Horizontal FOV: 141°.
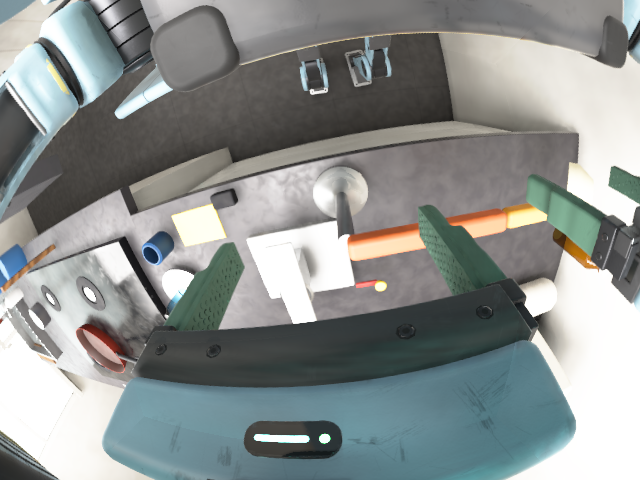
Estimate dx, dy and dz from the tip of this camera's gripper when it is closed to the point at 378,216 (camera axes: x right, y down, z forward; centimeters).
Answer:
(12.6, -5.1, 41.3)

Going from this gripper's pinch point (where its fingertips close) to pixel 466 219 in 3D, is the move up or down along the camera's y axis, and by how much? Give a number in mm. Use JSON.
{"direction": "up", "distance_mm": 25}

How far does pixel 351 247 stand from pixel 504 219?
206 millimetres

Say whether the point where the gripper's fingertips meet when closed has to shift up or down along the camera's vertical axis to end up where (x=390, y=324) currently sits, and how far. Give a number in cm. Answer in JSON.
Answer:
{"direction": "down", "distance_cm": 2.1}

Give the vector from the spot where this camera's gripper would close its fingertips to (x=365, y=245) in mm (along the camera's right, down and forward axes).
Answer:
(50, 7, 149)

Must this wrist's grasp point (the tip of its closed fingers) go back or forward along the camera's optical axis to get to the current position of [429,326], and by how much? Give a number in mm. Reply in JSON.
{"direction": "back", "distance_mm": 97}

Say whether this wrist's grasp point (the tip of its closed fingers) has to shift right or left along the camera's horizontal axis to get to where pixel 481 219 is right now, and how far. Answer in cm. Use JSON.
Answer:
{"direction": "right", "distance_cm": 19.8}

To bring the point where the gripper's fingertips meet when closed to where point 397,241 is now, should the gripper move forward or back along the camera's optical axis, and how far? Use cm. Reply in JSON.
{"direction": "forward", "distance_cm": 14.4}

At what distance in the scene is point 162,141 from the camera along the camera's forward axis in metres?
1.320

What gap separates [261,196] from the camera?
0.552m

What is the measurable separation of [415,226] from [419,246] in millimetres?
25

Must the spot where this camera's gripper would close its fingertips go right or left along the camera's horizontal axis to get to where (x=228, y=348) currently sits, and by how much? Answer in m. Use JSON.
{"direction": "left", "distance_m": 0.028}

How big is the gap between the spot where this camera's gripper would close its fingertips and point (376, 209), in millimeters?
427

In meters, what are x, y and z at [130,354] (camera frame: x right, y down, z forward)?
(-0.836, 0.505, 0.859)

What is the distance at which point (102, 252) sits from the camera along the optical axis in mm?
603

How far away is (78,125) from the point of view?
1.216m

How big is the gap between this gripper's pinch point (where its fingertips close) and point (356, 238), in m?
0.161

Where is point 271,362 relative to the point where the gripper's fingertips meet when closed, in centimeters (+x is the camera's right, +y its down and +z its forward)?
(-1.5, 3.0, -9.6)

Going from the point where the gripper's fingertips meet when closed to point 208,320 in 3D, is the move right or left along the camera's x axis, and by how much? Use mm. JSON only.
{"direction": "left", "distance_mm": 56}
